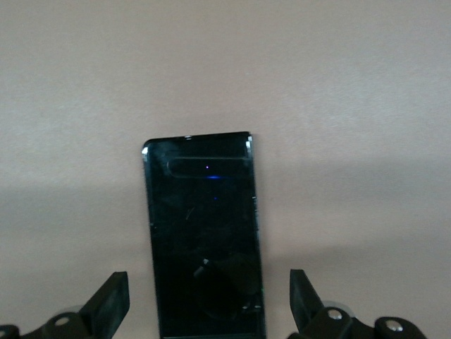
1. What's the left-right separation from the fingertips to the black slab phone located at <203, 241>? In centimetres, please.
Should be 0.6 cm left.
2. What forward advance puts the fingertips level with the black slab phone located at <203, 241>? In centimetres, please.
1.8 cm in the pointing direction.
3. Before grasping, in my camera's picture, do I need to go up or down to point straight at the black slab phone located at <203, 241>?
Should be up.
